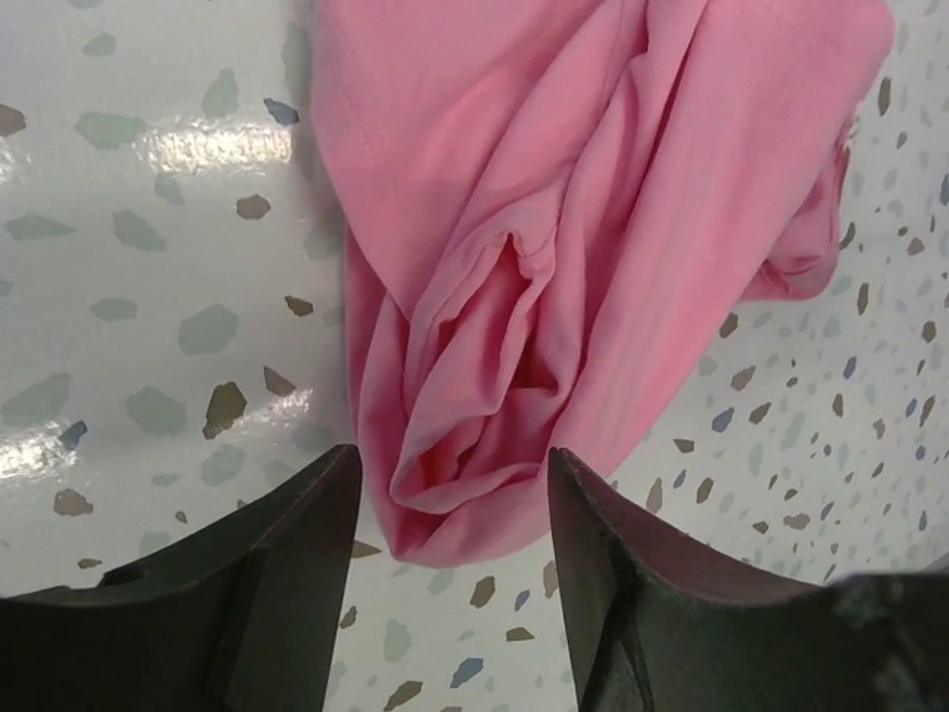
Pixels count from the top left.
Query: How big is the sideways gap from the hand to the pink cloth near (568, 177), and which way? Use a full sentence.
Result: Measured sideways from the fingers, the position of the pink cloth near (568, 177) is 0.038 meters to the right.
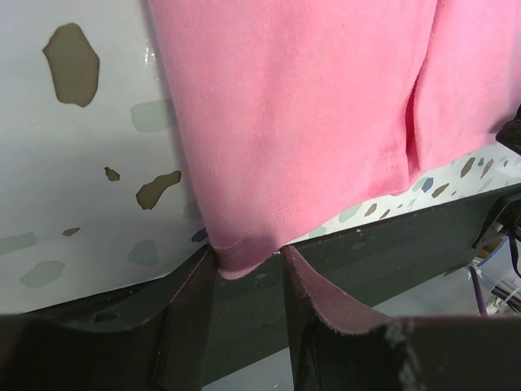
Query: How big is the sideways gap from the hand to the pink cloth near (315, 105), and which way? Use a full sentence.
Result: Measured sideways from the fingers, the position of the pink cloth near (315, 105) is 0.028 meters to the right.
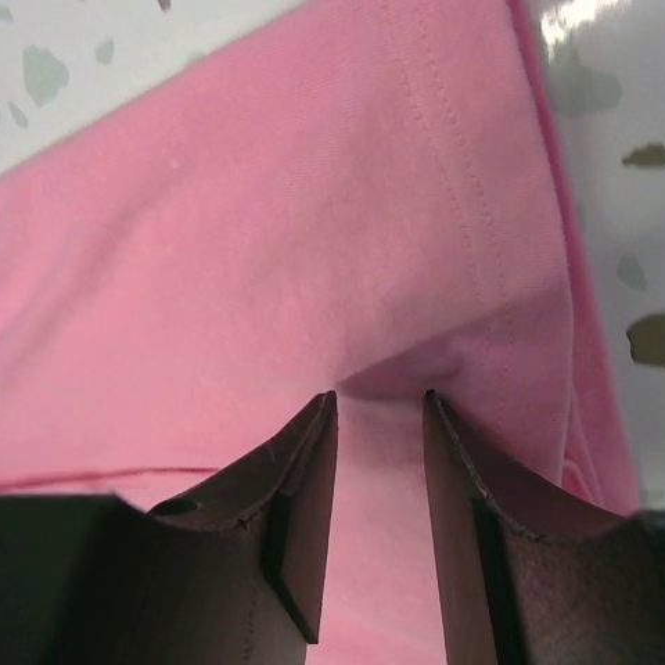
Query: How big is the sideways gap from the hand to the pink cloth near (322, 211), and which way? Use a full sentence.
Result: Measured sideways from the fingers, the position of the pink cloth near (322, 211) is 0.014 meters to the left.
